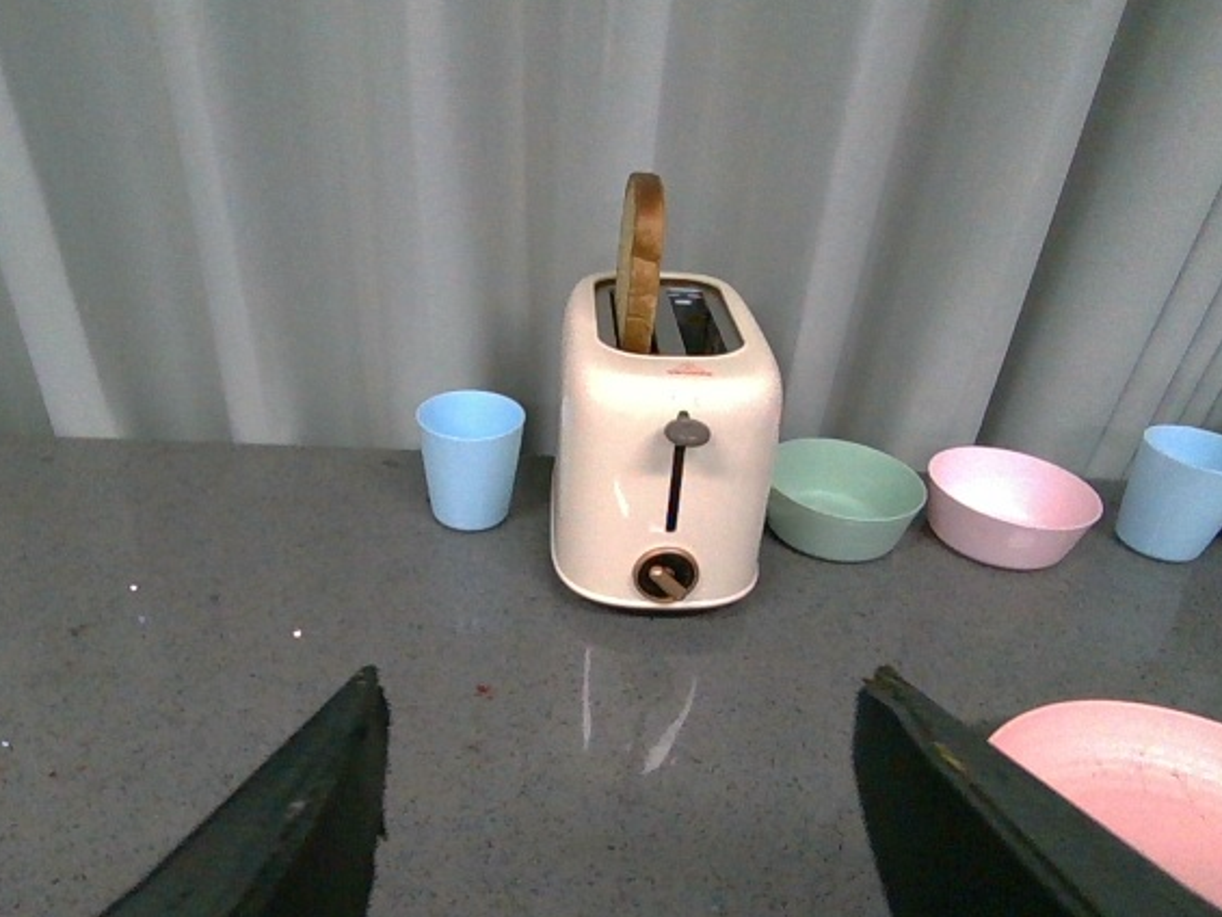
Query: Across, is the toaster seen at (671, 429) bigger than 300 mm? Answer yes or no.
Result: no
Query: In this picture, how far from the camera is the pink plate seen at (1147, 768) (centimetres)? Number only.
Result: 44.8
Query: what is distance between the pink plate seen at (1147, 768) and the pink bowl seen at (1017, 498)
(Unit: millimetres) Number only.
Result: 292
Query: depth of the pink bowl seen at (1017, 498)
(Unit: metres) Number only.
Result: 0.691
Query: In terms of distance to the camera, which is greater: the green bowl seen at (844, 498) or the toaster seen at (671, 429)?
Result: green bowl
